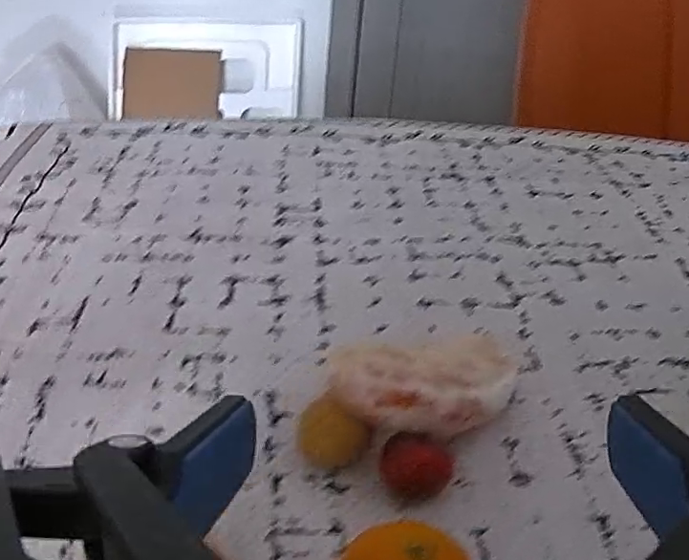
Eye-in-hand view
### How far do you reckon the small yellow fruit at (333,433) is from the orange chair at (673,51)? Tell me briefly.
Somewhere around 28.0 inches.

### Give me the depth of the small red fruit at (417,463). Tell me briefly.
Estimated at 8.4 inches.

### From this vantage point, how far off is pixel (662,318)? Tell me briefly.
Looks like 12.1 inches.

